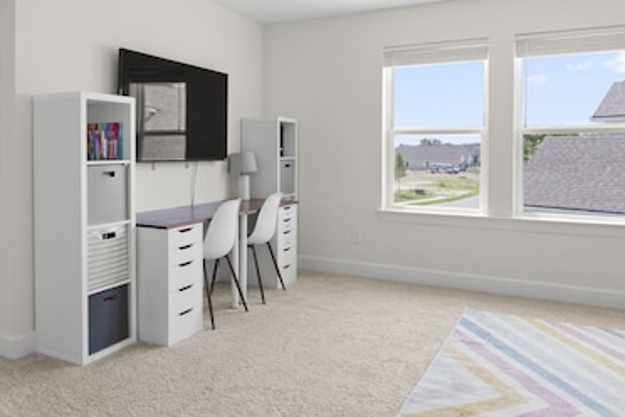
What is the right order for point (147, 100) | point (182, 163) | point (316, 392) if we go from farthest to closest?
point (182, 163) > point (147, 100) > point (316, 392)

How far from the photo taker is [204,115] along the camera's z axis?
433 centimetres

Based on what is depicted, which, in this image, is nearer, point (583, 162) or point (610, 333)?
point (610, 333)

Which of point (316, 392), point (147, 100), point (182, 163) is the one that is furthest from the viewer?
point (182, 163)

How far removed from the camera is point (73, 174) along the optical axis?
279 cm

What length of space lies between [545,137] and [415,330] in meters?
2.10

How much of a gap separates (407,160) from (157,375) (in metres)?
3.14

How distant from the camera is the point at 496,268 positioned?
4.73 metres

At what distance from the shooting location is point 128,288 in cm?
325

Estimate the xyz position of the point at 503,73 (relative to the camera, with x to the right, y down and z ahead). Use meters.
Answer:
(1.62, -1.18, 4.57)

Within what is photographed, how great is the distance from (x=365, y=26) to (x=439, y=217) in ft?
6.38

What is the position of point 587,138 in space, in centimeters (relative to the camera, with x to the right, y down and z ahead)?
(222, -59, 446)

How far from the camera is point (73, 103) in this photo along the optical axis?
9.02ft

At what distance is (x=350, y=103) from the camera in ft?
16.7

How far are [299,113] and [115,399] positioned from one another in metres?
3.46

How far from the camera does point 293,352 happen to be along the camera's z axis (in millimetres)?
3242

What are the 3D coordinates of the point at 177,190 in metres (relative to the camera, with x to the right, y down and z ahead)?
(-1.14, -0.15, 4.25)

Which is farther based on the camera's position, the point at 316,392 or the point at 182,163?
the point at 182,163

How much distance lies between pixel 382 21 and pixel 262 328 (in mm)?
3069

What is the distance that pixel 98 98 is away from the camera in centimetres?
280

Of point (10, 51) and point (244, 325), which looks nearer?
point (10, 51)

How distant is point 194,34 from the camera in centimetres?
427

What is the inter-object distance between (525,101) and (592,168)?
2.46 feet
